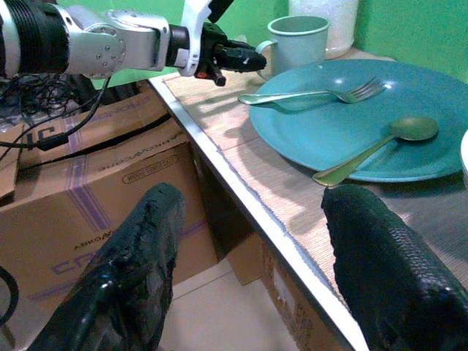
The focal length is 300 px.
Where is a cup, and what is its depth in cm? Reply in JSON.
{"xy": [297, 36], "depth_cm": 36.5}
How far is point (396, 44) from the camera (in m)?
0.431
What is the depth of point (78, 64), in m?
0.276
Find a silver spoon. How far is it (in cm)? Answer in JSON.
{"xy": [412, 128], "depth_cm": 28.1}
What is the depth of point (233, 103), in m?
0.413
